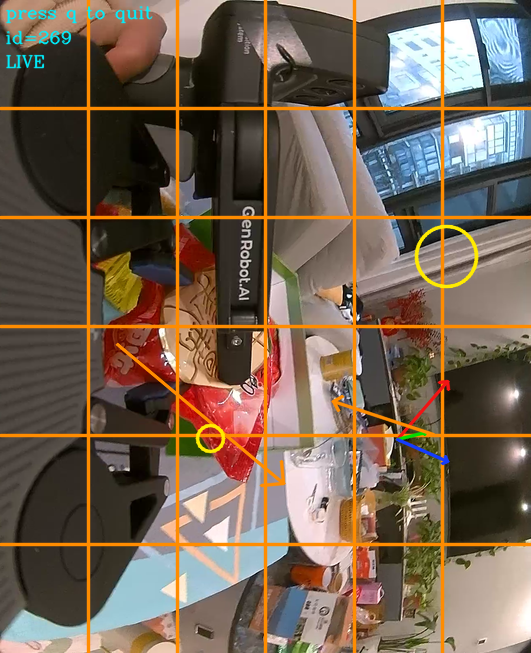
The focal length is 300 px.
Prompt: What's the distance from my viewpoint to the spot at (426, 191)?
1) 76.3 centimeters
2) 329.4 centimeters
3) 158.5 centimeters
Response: 3

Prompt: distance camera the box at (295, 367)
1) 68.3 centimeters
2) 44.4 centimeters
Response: 2

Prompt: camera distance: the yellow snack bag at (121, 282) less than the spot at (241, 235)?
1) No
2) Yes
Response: 1

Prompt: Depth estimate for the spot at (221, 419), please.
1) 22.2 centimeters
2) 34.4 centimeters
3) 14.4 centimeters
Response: 3

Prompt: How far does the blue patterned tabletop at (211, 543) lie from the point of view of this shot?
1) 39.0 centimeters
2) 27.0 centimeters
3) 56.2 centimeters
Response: 2

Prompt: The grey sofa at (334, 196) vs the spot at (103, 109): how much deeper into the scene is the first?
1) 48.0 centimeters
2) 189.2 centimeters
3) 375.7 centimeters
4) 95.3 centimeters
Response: 1

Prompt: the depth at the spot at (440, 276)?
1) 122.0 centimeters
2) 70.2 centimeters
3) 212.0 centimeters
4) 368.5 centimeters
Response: 3

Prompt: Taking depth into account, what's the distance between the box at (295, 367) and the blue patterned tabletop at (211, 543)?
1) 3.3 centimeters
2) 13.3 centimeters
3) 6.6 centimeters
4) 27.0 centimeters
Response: 4

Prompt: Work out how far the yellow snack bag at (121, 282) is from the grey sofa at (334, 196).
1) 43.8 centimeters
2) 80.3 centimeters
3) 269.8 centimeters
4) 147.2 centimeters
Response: 1

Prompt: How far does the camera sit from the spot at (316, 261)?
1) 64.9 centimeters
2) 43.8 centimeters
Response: 1

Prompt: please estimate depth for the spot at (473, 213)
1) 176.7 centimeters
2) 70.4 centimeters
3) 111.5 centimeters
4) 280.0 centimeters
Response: 1

